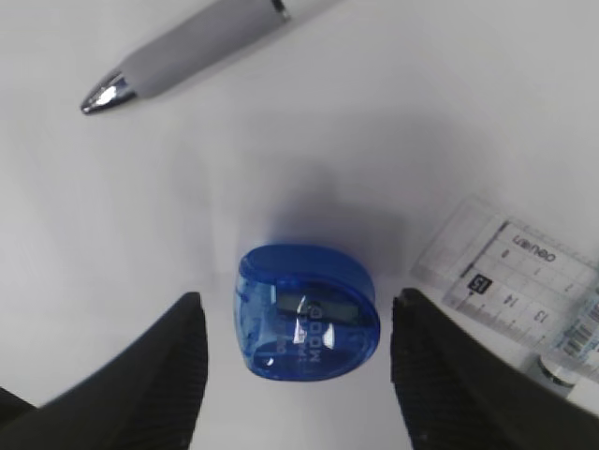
point column 193, row 322 vs point column 148, row 301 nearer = point column 193, row 322
point column 267, row 382 vs point column 536, row 152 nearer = point column 536, row 152
point column 515, row 343 vs point column 308, row 28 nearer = point column 308, row 28
point-to-point distance point column 515, row 343–point column 148, row 301 (centimetres) = 11
viewer distance to point column 346, row 286 (centimetres) = 12
range point column 193, row 322 to point column 536, row 152 (centimetres) = 9
